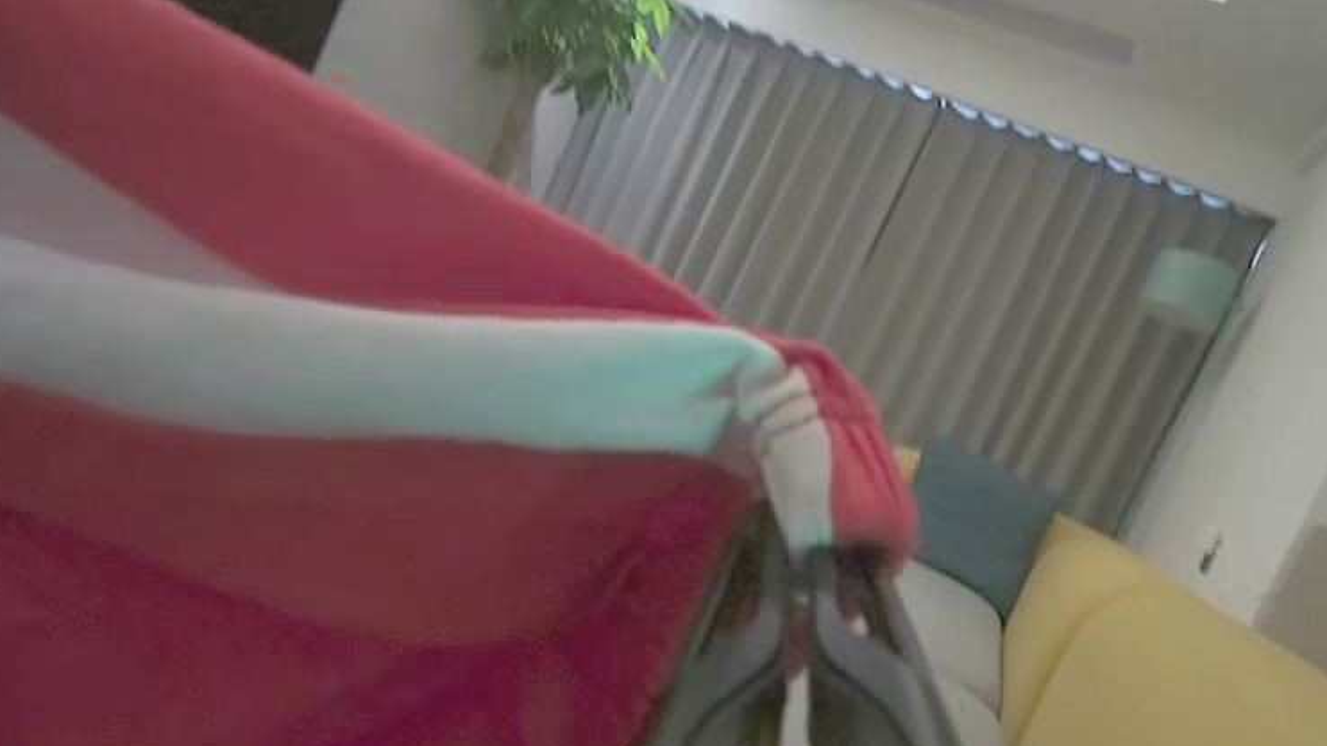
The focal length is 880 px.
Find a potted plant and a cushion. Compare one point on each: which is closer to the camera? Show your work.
Potted plant: pixel (578, 13), depth ~ 313.3 cm
Cushion: pixel (982, 510), depth ~ 279.4 cm
Comparison: 279.4 < 313.3
Closer to the camera: cushion
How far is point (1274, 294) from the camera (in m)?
2.978
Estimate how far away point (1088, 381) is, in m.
3.689
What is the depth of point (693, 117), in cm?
404.7
